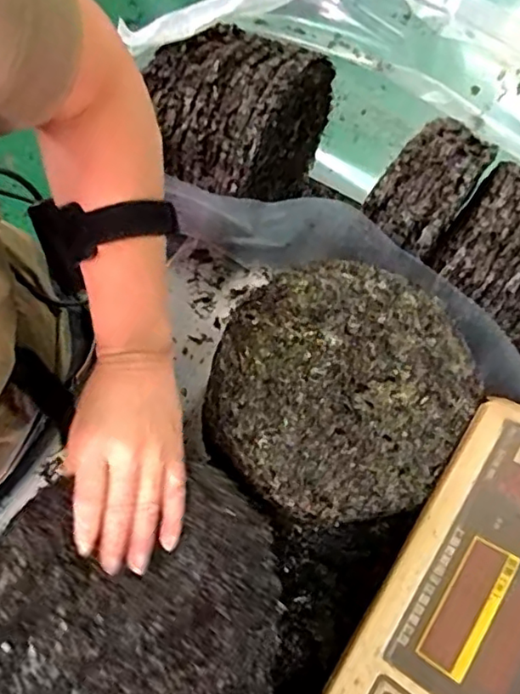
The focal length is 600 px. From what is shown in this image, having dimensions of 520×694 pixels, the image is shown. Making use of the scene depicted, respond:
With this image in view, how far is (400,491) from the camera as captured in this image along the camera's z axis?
1.451 ft

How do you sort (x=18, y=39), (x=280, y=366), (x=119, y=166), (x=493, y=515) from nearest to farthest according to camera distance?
(x=18, y=39) → (x=119, y=166) → (x=493, y=515) → (x=280, y=366)

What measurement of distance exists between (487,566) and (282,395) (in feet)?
0.578

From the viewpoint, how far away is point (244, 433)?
0.437 m

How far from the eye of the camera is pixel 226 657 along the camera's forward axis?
404 mm

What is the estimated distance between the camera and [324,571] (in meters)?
0.564

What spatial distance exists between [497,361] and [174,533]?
0.294 metres

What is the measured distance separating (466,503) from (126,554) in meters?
0.231

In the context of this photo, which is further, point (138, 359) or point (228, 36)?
point (228, 36)

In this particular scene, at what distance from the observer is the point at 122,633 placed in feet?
1.229

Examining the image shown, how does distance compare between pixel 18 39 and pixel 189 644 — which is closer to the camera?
pixel 18 39

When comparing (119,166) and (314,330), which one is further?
(314,330)

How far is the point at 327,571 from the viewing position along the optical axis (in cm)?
56.4

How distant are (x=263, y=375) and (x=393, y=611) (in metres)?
0.183

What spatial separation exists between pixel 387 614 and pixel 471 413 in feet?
0.525

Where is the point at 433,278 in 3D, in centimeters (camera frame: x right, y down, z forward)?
(14.6, -5.8, 50.9)

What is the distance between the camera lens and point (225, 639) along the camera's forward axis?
15.94 inches

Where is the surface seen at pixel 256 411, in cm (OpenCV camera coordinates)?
(-0.3, 4.8, 44.3)

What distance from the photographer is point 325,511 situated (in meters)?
0.430

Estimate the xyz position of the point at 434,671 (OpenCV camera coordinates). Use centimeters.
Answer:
(10.7, 19.9, 37.3)

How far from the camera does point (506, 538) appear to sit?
39.5 cm

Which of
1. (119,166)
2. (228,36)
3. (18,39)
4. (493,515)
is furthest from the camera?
(228,36)

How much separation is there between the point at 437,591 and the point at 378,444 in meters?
0.106
